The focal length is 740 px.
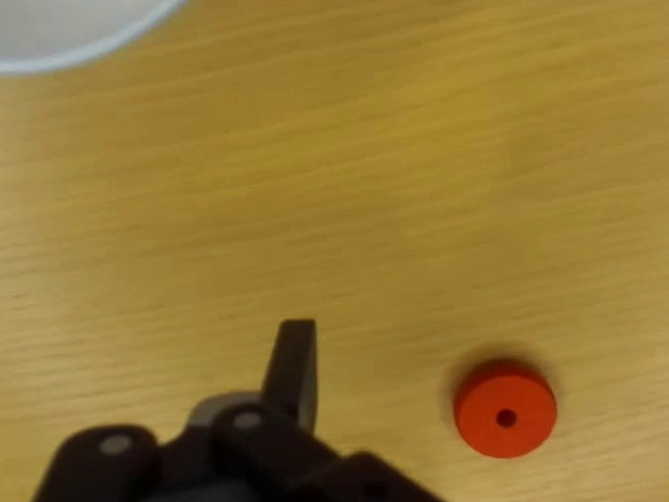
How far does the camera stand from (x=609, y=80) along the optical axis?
22.9cm

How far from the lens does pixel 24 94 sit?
0.238m

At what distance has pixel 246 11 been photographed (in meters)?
0.226

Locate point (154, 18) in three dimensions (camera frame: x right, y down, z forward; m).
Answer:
(-0.030, -0.039, 0.124)

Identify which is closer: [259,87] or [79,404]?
[259,87]

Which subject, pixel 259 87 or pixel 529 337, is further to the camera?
pixel 529 337

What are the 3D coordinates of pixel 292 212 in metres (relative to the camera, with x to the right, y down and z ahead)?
(-0.014, -0.013, 0.249)

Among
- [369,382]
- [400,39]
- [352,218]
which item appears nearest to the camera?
[400,39]

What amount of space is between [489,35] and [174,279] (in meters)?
0.133

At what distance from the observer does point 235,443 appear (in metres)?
0.111

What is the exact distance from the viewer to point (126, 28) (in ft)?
0.413

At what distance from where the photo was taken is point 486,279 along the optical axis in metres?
0.256

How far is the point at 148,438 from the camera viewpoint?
112 mm

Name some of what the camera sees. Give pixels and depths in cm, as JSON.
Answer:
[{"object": "lone orange-red disc", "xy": [505, 412], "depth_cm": 26.8}]

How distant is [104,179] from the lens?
24.7 centimetres

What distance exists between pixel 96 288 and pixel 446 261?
0.399 ft

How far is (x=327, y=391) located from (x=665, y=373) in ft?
0.413

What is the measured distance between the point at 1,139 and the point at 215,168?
68 millimetres
